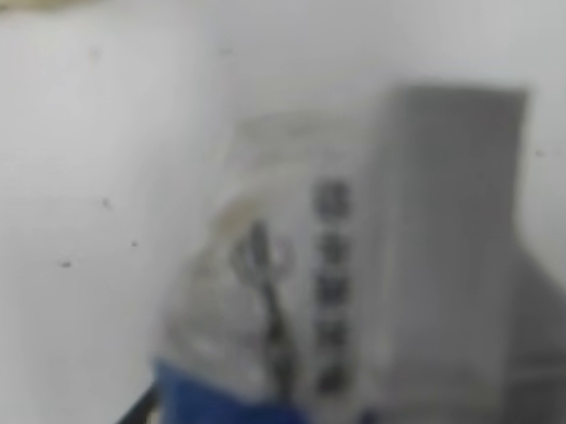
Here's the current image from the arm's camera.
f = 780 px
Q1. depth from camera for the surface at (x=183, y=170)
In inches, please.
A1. 7.2 inches.

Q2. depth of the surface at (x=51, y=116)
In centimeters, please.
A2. 17.6 centimeters.

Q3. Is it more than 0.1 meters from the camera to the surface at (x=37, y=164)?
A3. Yep.

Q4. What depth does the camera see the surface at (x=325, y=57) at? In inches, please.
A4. 7.0 inches.

